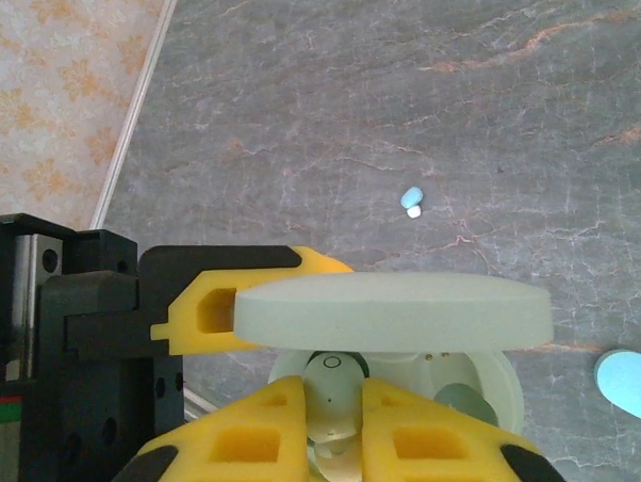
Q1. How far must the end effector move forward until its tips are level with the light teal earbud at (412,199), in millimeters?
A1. Approx. 282 millimeters.

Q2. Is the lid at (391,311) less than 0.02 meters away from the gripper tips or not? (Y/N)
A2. N

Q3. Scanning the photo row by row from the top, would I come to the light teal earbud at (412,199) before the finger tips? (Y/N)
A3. Y.

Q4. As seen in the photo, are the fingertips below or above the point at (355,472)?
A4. In the photo, the fingertips are above the point at (355,472).

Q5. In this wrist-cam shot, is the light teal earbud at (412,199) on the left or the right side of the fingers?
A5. The light teal earbud at (412,199)? right.

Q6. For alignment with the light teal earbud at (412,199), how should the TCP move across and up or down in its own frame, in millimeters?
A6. The sideways and vertical offset from the gripper's axis to the light teal earbud at (412,199) is 67 millimeters right and 56 millimeters down.

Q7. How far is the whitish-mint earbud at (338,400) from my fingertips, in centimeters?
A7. The fingertips are 0.7 centimeters from the whitish-mint earbud at (338,400).

